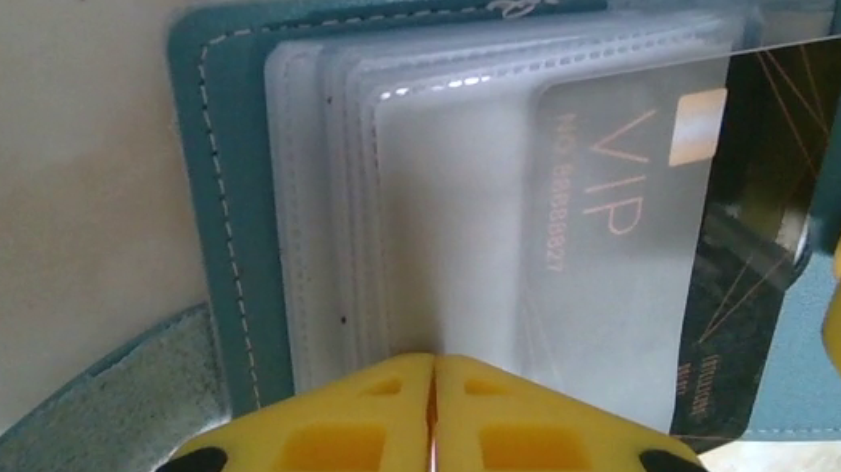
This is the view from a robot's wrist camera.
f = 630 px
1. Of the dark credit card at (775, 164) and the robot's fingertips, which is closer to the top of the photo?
The dark credit card at (775, 164).
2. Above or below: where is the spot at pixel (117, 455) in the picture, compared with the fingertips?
Below.
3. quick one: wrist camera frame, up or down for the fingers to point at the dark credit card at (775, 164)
Up.
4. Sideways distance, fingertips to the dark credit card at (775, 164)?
54 mm to the right.
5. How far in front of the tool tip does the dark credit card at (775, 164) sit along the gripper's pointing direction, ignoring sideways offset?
Around 20 mm.
